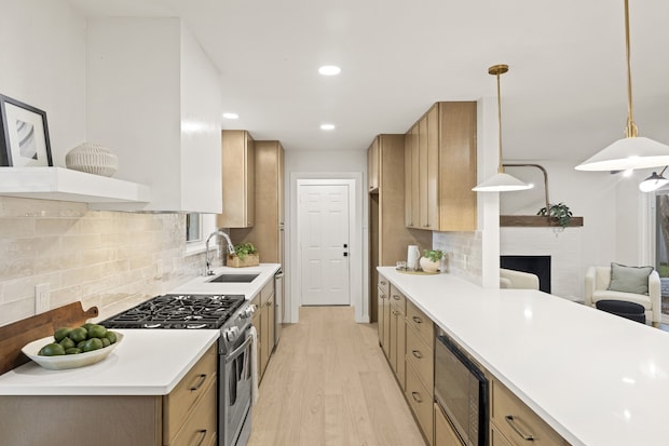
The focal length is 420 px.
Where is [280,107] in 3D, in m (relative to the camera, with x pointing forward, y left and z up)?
(3.51, 0.45, 0.96)

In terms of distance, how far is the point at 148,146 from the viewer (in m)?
2.00

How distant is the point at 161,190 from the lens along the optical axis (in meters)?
2.01

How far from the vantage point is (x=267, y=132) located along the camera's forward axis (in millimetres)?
4462

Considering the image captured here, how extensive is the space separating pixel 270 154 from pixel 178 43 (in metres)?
3.00

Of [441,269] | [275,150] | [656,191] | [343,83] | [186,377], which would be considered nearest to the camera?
[186,377]

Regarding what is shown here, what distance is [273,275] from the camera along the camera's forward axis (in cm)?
427

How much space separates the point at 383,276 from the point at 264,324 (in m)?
1.35

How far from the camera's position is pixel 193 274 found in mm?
3605

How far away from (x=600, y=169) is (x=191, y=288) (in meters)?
2.66

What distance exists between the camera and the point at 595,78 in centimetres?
282

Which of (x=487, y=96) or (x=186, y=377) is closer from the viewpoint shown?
(x=186, y=377)

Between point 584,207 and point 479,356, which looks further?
point 584,207

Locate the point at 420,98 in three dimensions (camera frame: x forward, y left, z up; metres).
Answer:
(3.28, -0.67, 0.97)

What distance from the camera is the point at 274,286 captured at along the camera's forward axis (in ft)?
14.4

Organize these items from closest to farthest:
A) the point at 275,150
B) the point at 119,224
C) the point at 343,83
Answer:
the point at 119,224 → the point at 343,83 → the point at 275,150

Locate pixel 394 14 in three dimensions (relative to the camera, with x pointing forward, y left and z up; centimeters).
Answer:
(192, -27, 95)

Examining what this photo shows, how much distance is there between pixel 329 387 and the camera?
3.60 m

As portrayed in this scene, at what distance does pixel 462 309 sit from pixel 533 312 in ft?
1.28

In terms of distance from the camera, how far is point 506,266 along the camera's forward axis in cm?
667

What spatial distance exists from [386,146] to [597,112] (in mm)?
2026

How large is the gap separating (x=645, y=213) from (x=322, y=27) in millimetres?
6411

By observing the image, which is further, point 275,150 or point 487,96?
point 275,150
